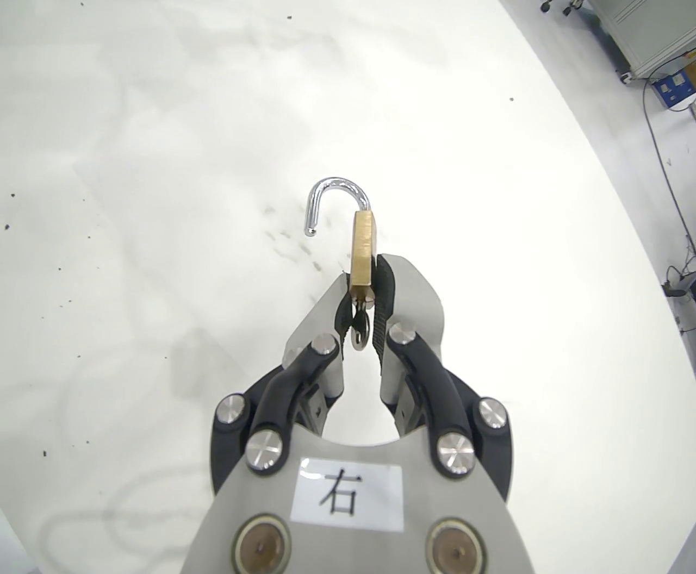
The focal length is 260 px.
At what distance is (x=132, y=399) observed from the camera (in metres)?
0.138

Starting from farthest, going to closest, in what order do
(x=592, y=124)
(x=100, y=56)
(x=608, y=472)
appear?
(x=592, y=124) → (x=608, y=472) → (x=100, y=56)

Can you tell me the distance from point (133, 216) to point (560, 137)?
39.7 cm

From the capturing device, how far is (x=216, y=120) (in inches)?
6.95

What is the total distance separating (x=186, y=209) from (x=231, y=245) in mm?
37

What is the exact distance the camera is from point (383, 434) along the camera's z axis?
16.6cm

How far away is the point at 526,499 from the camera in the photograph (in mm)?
183

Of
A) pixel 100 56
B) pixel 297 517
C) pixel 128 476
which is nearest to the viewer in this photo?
pixel 297 517

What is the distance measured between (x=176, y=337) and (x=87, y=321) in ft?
0.172

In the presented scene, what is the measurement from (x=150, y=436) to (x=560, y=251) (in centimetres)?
34.3

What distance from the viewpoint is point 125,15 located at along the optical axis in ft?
0.571

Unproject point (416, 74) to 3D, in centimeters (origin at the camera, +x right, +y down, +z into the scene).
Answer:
(5.9, -18.5, 23.2)

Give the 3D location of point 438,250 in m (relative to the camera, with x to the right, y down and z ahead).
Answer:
(0.067, -0.019, 0.201)

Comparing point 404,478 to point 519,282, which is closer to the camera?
point 404,478

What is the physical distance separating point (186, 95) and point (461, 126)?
22.6 centimetres

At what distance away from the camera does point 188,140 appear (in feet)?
0.556

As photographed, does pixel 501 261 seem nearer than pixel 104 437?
No

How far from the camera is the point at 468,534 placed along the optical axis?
0.163 ft

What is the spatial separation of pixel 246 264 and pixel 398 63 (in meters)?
0.225

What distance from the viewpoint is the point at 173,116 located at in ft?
0.558

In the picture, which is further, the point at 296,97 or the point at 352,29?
the point at 352,29

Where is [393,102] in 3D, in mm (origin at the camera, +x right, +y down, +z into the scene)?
(35, -148, 218)

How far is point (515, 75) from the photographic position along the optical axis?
0.271 metres
